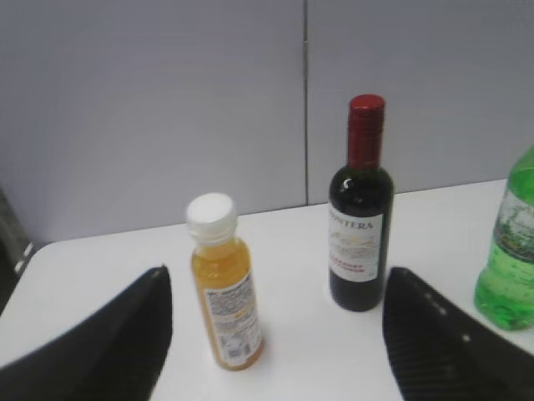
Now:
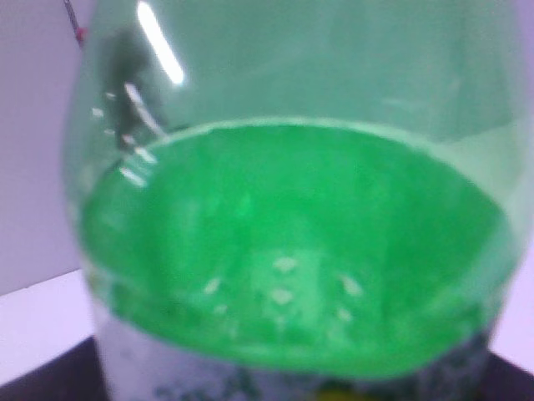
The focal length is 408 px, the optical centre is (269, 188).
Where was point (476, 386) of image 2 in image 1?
on the gripper
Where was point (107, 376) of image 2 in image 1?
on the gripper
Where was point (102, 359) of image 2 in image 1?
on the gripper
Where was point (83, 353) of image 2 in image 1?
on the gripper
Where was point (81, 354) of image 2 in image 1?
on the gripper
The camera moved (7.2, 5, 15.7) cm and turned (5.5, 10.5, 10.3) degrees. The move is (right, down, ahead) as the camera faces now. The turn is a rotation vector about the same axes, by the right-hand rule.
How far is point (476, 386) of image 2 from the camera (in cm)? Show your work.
In image 1: it moves with the camera, so can't triangulate
Depth by eye ≈ 6.6 cm
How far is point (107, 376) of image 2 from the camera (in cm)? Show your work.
In image 1: it moves with the camera, so can't triangulate
Depth by eye ≈ 6.8 cm
